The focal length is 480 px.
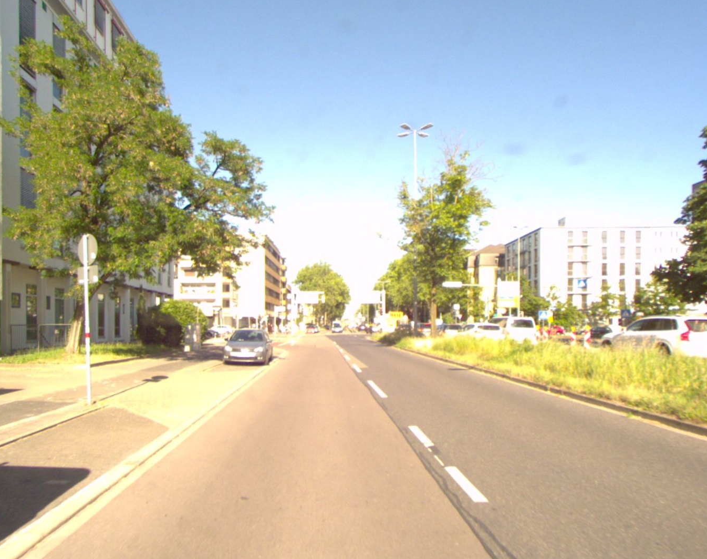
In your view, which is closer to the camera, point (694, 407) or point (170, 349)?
point (694, 407)

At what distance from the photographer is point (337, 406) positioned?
960 centimetres

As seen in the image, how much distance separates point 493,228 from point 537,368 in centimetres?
1496

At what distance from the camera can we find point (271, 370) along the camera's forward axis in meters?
18.0

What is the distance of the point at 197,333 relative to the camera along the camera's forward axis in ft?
88.1

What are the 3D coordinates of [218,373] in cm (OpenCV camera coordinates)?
(-474, 328, 1589)

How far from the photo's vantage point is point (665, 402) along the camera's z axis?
795cm

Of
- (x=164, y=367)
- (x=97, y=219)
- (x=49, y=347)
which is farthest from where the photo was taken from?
(x=49, y=347)

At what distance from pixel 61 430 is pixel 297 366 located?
1276 centimetres

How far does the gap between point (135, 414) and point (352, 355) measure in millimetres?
17149

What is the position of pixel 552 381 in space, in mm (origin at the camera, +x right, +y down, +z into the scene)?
(4421, 2367, 11035)

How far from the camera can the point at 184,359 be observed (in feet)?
68.2

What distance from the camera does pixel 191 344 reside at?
85.3 feet

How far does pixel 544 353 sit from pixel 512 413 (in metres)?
5.58

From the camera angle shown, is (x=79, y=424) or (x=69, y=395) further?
(x=69, y=395)

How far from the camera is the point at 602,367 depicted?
33.5 feet

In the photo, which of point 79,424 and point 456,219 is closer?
point 79,424

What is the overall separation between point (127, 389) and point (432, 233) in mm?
18643

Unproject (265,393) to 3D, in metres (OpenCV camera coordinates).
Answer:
(-2.30, 2.90, 11.71)

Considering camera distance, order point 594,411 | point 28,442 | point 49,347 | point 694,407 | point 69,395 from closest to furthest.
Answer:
point 28,442, point 694,407, point 594,411, point 69,395, point 49,347

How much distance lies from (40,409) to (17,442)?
257 centimetres

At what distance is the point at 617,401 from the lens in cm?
848

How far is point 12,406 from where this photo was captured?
8.74 meters
